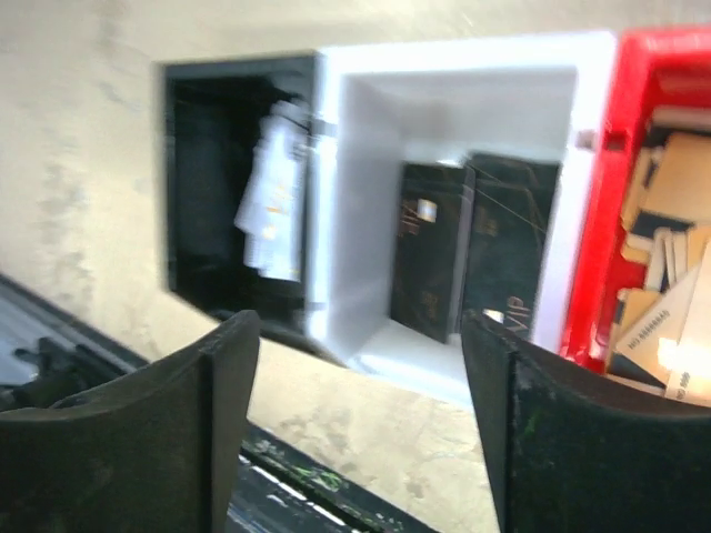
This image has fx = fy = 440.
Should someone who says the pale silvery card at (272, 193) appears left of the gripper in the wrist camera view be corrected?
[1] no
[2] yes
1
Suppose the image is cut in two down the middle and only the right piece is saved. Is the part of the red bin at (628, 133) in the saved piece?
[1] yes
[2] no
1
